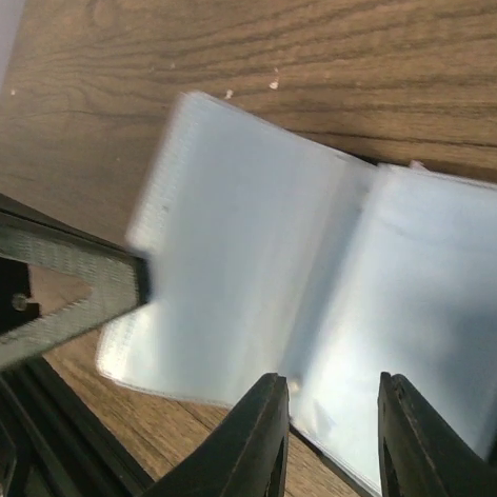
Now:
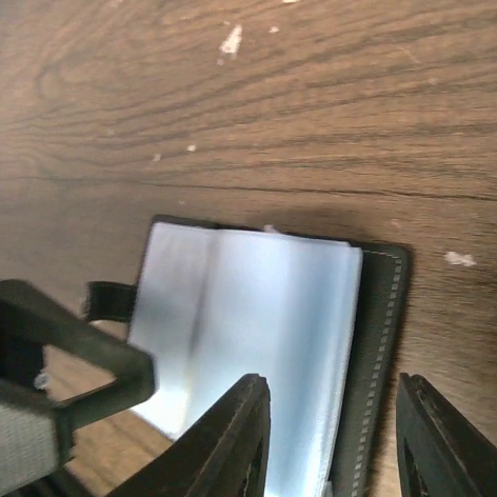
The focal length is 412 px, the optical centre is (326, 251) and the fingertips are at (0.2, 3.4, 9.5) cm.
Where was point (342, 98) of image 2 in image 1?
[487, 31]
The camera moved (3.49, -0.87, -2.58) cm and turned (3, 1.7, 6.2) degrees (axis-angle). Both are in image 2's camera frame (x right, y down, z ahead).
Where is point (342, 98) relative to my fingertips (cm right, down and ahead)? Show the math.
In image 1: (487, 31)
Lens distortion: small
Without the rotation = (487, 31) rotated by (-3, -1.7, -6.2) degrees = (446, 45)
Parallax in x = 446 - 342 = 104 px
Pixels from centre = 446 - 326 = 120 px
Depth = (focal length × move right - pixels from centre × move ahead) / parallax = (412 × 3.49 - 120 × (-2.58)) / 104 = (1437.88 - (-309.6)) / 104 = 1747.48 / 104 = 16.8 cm
Right of the camera = (x - centre x) × depth / focal length = (342 - 326) × 16.8 / 412 = 0.7 cm
Down from the camera = (y - centre y) × depth / focal length = (98 - 251) × 16.8 / 412 = -6.2 cm
From the fingertips = (right, down, depth) - fingertips = (0.7, -6.2, 16.8) - (0.2, 3.4, 9.5) = (0.5, -9.6, 7.3) cm
Would the fingertips close on that exact spot? no
